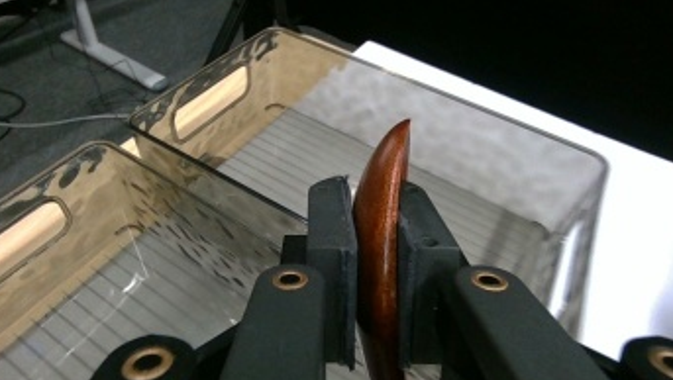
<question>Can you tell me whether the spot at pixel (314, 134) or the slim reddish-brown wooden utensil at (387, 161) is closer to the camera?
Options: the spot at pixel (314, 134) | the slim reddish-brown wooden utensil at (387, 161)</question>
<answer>the slim reddish-brown wooden utensil at (387, 161)</answer>
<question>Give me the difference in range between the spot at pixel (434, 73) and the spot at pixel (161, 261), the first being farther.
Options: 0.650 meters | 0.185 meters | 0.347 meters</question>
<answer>0.185 meters</answer>
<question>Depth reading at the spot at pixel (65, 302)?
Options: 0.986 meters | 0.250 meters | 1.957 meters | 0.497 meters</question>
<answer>0.250 meters</answer>
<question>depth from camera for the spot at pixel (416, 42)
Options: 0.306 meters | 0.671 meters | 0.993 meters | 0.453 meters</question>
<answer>0.671 meters</answer>
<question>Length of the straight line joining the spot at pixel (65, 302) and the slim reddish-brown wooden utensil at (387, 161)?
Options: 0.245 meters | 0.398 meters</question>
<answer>0.245 meters</answer>
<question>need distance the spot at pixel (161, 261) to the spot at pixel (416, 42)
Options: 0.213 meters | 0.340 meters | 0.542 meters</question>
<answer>0.542 meters</answer>
